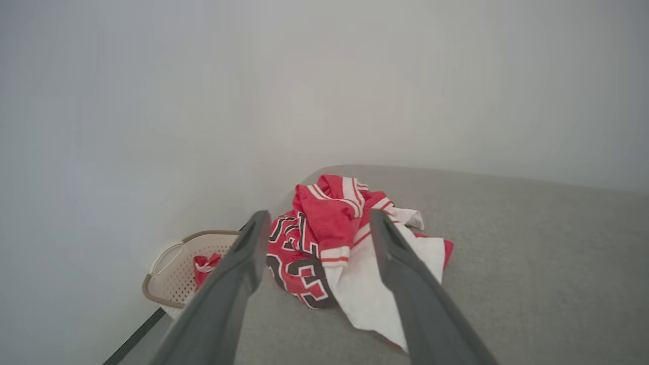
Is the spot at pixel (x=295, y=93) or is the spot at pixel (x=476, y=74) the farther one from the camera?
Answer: The spot at pixel (x=295, y=93) is more distant.
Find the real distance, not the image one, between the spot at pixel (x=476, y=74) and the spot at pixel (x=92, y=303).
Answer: ~99.3 centimetres
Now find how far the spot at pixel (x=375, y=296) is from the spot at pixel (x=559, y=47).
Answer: Roughly 59.9 centimetres in a straight line.
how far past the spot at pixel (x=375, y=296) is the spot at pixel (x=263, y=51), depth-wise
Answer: Around 43.7 centimetres, I think.
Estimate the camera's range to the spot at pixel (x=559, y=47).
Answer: That's 45.0 centimetres.
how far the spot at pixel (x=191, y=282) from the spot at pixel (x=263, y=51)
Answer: I get 70.0 centimetres.
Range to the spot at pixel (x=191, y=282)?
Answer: 75.1 centimetres, roughly.
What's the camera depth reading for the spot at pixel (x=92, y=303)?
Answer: Looks like 54.4 centimetres.
